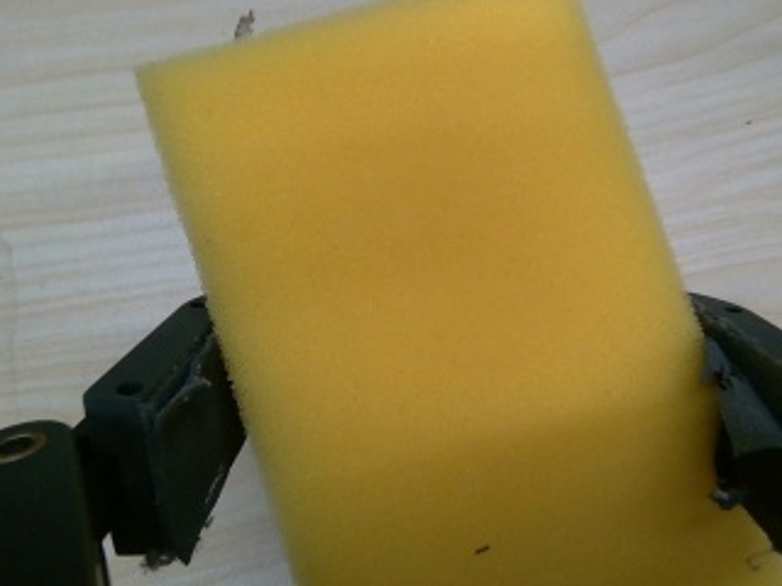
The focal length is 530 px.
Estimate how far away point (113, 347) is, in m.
0.151
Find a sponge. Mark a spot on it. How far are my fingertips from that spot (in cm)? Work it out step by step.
Where the fingertips would meet: pixel (458, 328), depth ≈ 11.4 cm
Sponge: pixel (453, 318), depth ≈ 7.6 cm
Ahead = object depth − fingertip depth = 7.6 − 11.4 = -3.8 cm
Right of the fingertips ≈ -0.4 cm
Down from the fingertips ≈ -0.4 cm
Distance = √(ahead² + right² + down²) = √((-3.8)² + (-0.4)² + (-0.4)²) = 3.8 cm
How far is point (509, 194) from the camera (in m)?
0.078
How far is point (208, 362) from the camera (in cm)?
7.5
